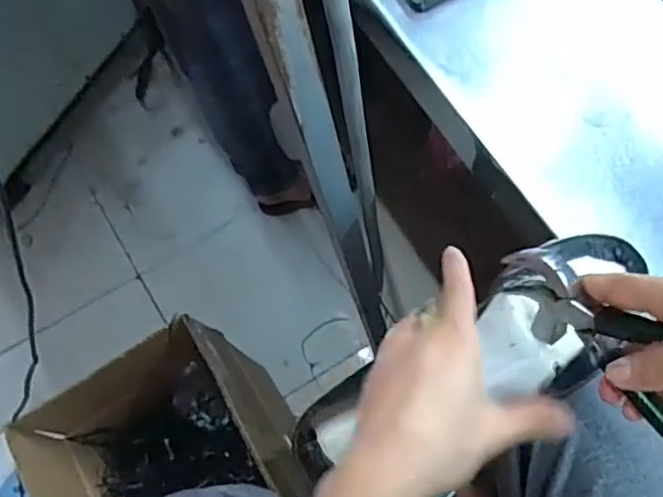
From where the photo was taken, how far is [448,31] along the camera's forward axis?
2.059 feet

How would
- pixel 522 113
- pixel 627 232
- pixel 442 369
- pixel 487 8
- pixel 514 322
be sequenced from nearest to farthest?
1. pixel 442 369
2. pixel 514 322
3. pixel 627 232
4. pixel 522 113
5. pixel 487 8

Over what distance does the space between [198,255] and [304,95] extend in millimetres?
1037

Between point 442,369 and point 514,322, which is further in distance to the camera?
point 514,322

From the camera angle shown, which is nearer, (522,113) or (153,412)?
(522,113)

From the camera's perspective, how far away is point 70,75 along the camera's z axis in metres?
1.543

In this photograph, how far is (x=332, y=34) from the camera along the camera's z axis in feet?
1.556

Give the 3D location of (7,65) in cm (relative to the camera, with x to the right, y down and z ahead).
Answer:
(-59.1, -33.4, 139.1)

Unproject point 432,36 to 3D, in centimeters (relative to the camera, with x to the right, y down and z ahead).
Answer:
(10.2, -19.8, 62.2)

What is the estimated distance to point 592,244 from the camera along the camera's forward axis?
0.406 metres

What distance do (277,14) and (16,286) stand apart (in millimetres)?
1319

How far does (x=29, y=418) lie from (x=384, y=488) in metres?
0.838

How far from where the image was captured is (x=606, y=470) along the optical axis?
43.2 cm

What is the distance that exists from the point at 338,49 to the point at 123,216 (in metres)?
1.153

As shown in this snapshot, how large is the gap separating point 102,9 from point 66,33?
94 mm

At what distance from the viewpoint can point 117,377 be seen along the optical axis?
100.7cm

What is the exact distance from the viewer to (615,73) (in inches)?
22.69

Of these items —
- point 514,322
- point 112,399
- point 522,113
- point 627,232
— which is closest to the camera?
point 514,322

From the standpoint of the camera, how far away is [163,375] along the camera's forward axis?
1.040 m

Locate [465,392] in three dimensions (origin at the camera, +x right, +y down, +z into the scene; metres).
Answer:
(0.066, 0.070, 0.297)

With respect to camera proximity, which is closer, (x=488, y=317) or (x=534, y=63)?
(x=488, y=317)

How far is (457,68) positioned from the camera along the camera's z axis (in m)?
0.604

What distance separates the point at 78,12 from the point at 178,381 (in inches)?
33.03
